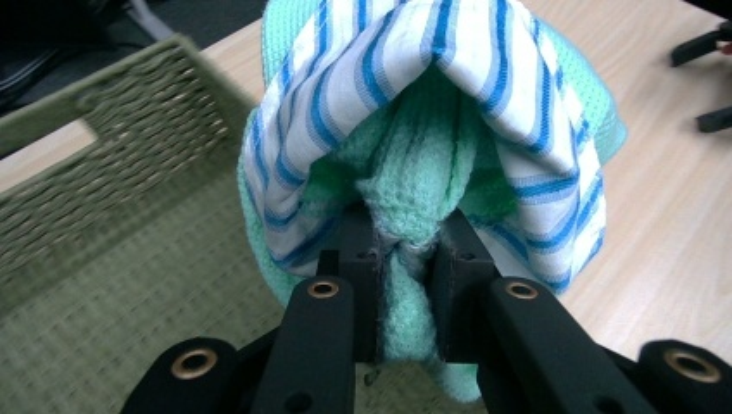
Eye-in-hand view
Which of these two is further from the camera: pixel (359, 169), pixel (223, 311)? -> pixel (223, 311)
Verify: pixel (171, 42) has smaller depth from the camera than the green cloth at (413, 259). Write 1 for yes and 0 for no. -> 0
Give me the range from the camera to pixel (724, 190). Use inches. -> roughly 13.4 inches
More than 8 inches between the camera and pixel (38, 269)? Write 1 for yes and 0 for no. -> 1
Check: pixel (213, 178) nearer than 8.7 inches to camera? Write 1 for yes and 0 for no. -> 0
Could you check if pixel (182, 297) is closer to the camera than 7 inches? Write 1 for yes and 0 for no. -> 0
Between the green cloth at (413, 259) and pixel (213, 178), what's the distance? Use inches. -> roughly 11.4 inches
